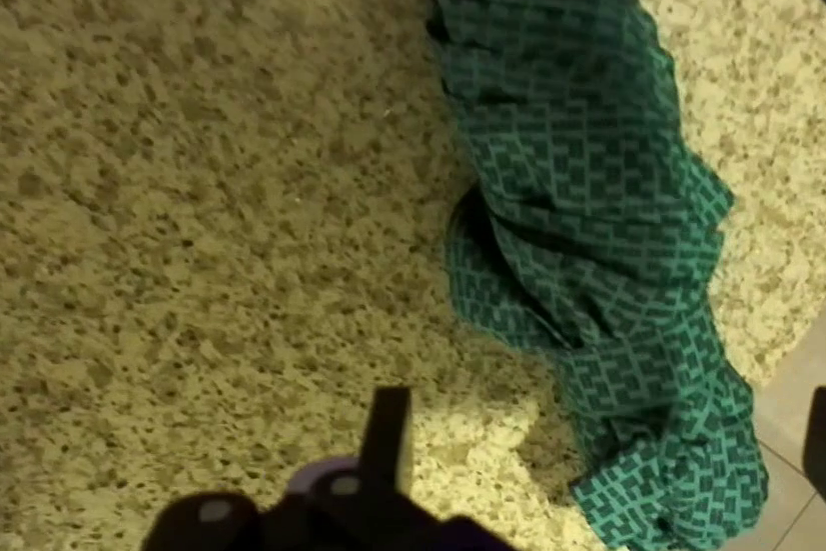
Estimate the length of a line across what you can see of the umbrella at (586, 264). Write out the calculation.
True size ≈ 8.8 cm
Edges: (450, 282), (720, 248)
Apparent size = √((720 − 450)² + (282 − 248)²) = 272 px
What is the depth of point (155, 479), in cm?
25.6
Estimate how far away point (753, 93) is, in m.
0.27
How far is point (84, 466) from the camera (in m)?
0.25
